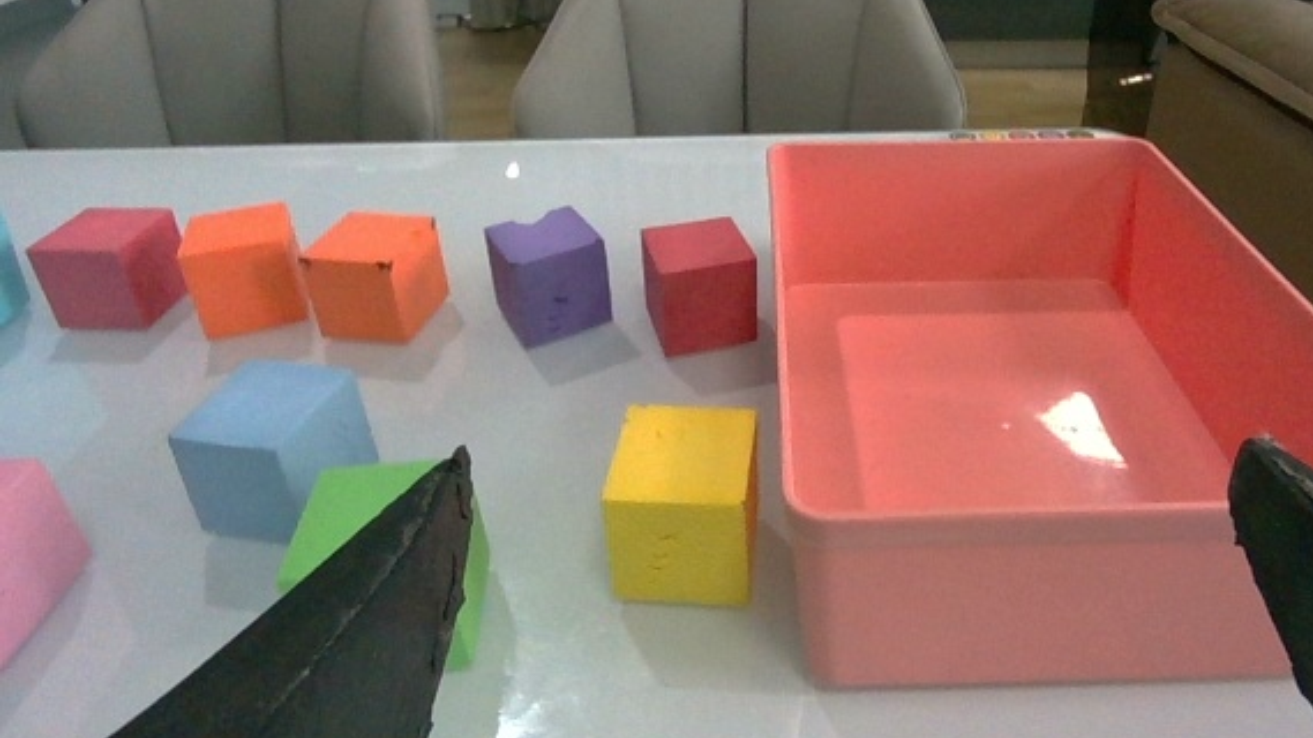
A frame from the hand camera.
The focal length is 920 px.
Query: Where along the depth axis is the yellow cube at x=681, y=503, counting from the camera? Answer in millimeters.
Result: Approximately 373 millimeters.
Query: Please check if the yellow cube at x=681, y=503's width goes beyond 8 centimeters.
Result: no
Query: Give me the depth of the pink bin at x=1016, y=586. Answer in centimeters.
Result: It's about 32.9 centimeters away.
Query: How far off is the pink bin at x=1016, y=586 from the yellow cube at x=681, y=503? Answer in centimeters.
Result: Around 13.2 centimeters, point to point.
